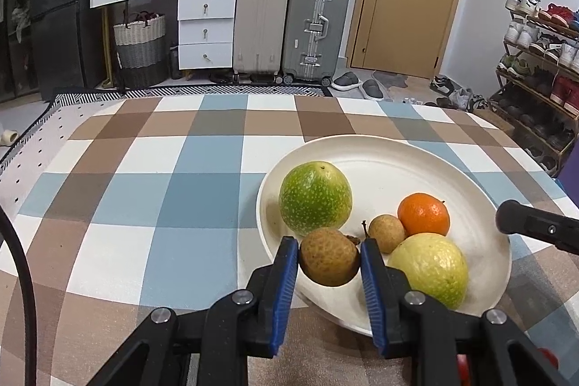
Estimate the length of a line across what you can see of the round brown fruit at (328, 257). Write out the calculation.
True size ~ 2.8 cm
Endpoints: (327, 286), (331, 227)
Size in pixels = sqrt((331 - 327)**2 + (286 - 227)**2) = 59 px
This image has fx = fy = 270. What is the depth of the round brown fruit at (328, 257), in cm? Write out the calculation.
Distance = focal length * true size / size in pixels = 270 * 2.8 / 59 = 12.8 cm
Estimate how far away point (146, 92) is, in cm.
153.2
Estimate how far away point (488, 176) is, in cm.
34.1
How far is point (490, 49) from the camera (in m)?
2.032
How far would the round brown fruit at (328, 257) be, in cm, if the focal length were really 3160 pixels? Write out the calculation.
Distance = focal length * true size / size in pixels = 3160 * 2.8 / 59 = 150.0 cm
